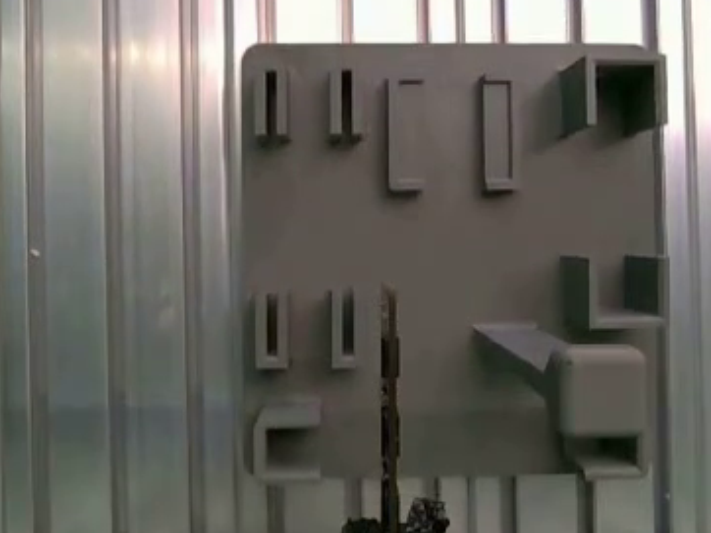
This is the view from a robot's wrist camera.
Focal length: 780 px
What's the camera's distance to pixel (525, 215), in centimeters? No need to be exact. about 39 centimeters
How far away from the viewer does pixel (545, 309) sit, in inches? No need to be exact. about 16 inches
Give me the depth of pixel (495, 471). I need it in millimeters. about 399 millimeters
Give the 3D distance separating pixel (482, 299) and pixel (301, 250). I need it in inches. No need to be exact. about 4 inches
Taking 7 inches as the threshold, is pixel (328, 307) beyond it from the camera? yes
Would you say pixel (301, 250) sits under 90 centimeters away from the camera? yes
